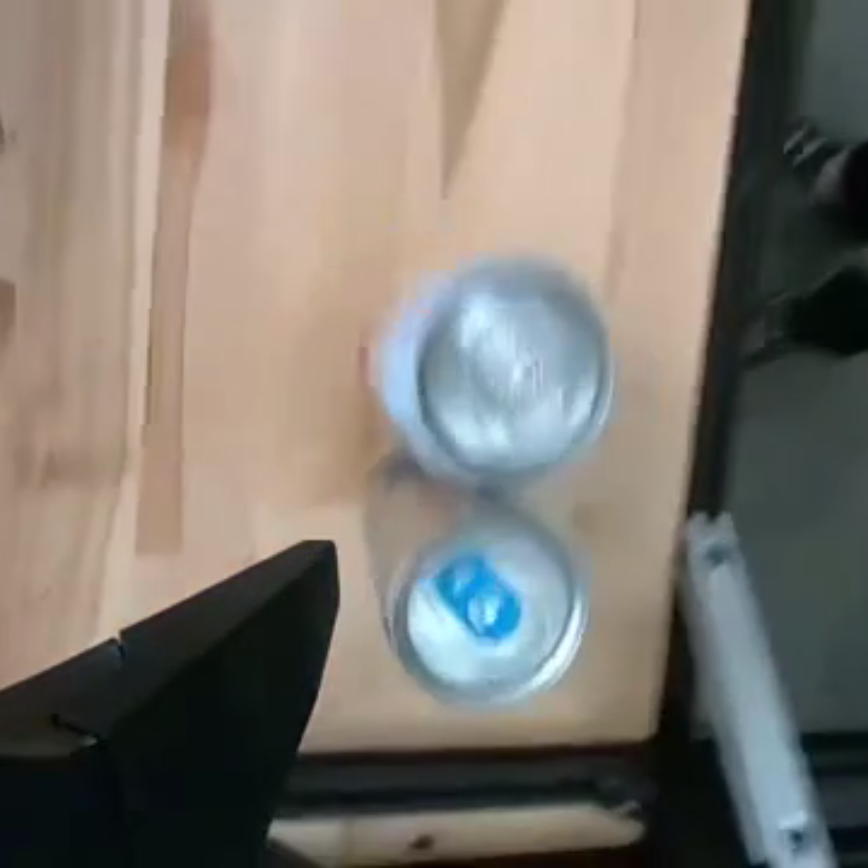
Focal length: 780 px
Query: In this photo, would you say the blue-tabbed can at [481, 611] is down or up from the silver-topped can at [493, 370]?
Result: down
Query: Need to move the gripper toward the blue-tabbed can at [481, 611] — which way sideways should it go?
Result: left
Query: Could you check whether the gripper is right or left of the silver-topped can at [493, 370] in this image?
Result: right
